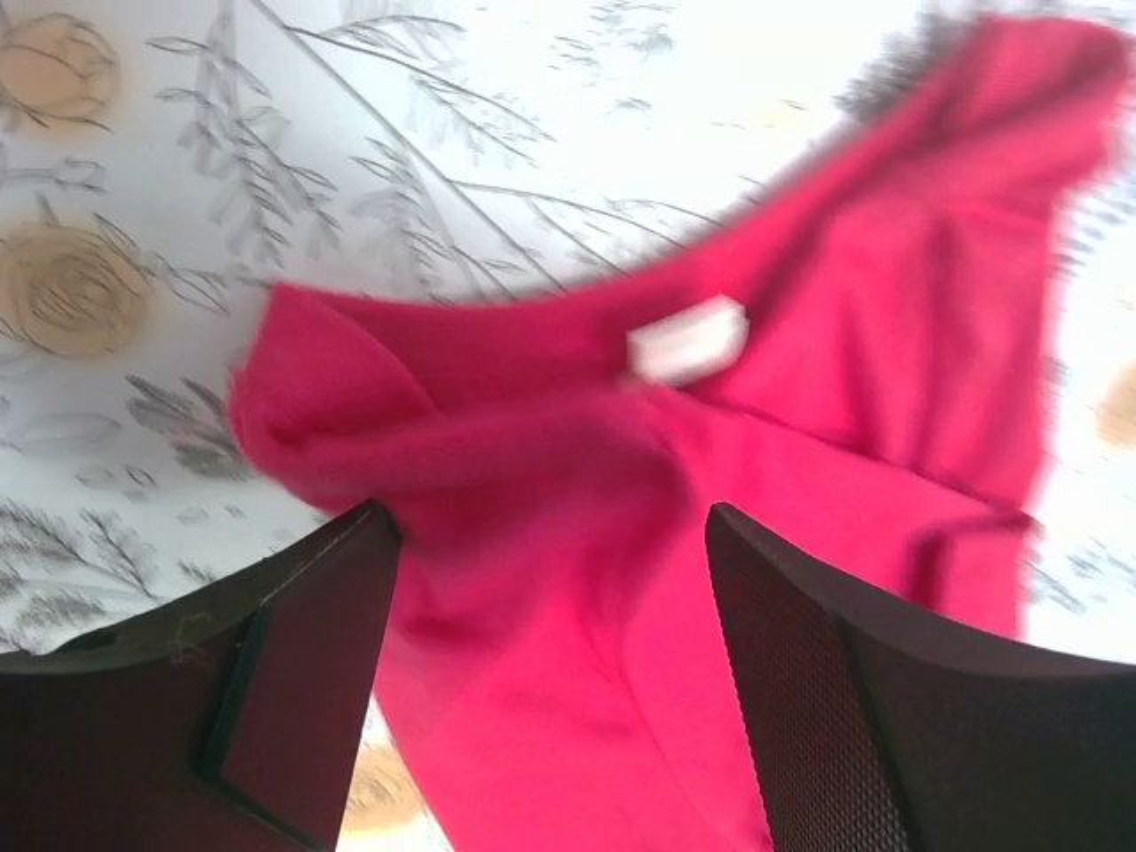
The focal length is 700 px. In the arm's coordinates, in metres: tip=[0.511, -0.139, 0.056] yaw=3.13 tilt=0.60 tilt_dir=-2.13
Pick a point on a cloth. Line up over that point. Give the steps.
Cloth: at (551, 483)
Going straight down, the gripper lands at: (534, 498)
Gap right in the picture ~ 0.004 m
Gap up in the picture ~ 0.004 m
Picture right, in the arm's axes = (cos(yaw), sin(yaw)) = (cos(3.13), sin(3.13)) = (-1.000, 0.012)
Picture up, in the arm's axes = (-sin(yaw), cos(yaw)) = (-0.012, -1.000)
Move = gap right * picture right + gap up * picture up = 0.004 * (-1.000, 0.012) + 0.004 * (-0.012, -1.000) = (-0.004, -0.004) m
New position = tip + move = (0.511, -0.139) + (-0.004, -0.004) = (0.507, -0.143) m
Length of the move = sqrt((-0.004)**2 + (-0.004)**2) = 0.006 m
Lined up to begin with (within 0.02 m)? 0.006 < 0.02, so yes
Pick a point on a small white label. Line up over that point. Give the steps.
Small white label: at (693, 345)
Going straight down, the gripper lands at: (534, 498)
Gap right in the picture ~ 0.041 m
Gap up in the picture ~ 0.031 m
Picture right, in the arm's axes = (cos(yaw), sin(yaw)) = (cos(3.13), sin(3.13)) = (-1.000, 0.012)
Picture up, in the arm's axes = (-sin(yaw), cos(yaw)) = (-0.012, -1.000)
Move = gap right * picture right + gap up * picture up = 0.041 * (-1.000, 0.012) + 0.031 * (-0.012, -1.000) = (-0.041, -0.031) m
New position = tip + move = (0.511, -0.139) + (-0.041, -0.031) = (0.470, -0.170) m
Length of the move = sqrt((-0.041)**2 + (-0.031)**2) = 0.051 m
Lined up to begin with (within 0.02 m)? 0.051 >= 0.02, so no
